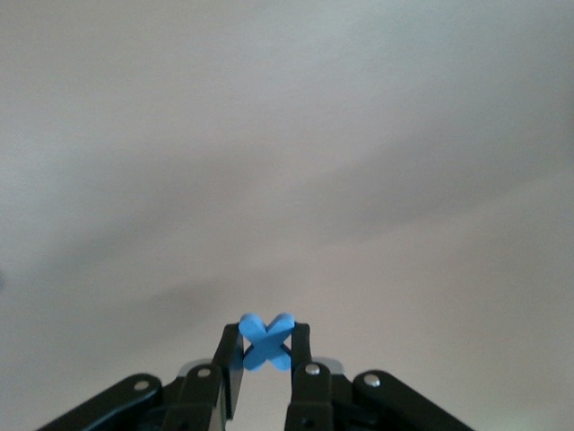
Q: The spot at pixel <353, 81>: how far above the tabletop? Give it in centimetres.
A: Approximately 0.0 cm.
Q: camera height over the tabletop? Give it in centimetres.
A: Approximately 24.0 cm.
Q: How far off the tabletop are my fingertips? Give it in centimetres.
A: Approximately 10.1 cm.
